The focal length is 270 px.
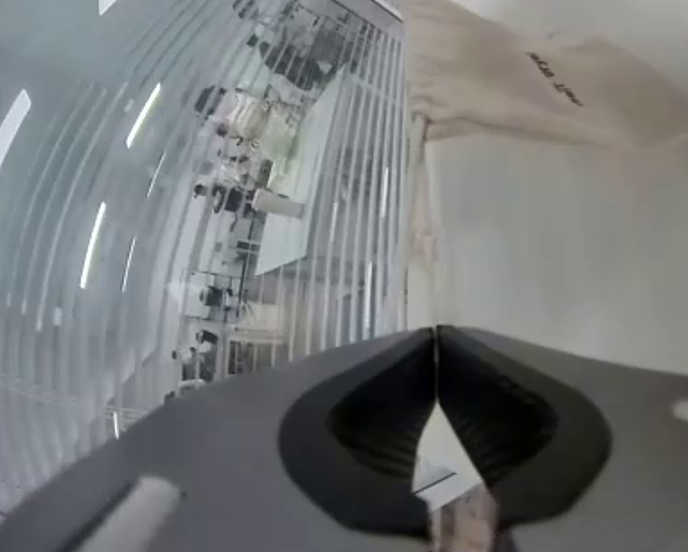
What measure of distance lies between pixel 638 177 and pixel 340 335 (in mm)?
425

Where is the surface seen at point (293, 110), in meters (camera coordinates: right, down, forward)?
(-0.097, -0.265, 0.404)

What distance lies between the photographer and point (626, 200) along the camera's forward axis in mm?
164

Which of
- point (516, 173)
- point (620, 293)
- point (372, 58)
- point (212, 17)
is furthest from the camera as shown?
point (372, 58)

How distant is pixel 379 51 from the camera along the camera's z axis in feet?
1.612

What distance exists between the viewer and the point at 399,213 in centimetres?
47.2

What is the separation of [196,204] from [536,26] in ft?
1.856

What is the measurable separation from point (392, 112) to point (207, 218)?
40.3cm

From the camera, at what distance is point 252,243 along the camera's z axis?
0.375m

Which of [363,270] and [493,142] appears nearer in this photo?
[493,142]

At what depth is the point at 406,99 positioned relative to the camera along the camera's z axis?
50.9cm

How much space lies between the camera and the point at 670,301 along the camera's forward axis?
13.3 cm

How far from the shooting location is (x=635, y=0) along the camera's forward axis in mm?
88

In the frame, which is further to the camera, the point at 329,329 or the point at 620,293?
the point at 329,329

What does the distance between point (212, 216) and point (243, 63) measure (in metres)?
0.259

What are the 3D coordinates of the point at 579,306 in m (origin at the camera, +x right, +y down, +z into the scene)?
(0.225, 0.045, 0.209)

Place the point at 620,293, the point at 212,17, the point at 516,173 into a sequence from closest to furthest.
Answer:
1. the point at 620,293
2. the point at 516,173
3. the point at 212,17

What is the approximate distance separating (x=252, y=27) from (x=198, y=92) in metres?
0.175

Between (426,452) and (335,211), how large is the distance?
1.259ft

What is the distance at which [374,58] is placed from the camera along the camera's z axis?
0.483 meters

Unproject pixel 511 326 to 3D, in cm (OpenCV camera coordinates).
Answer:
(18.4, 6.7, 27.6)

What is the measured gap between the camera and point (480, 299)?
0.317m

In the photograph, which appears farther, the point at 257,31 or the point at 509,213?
the point at 257,31
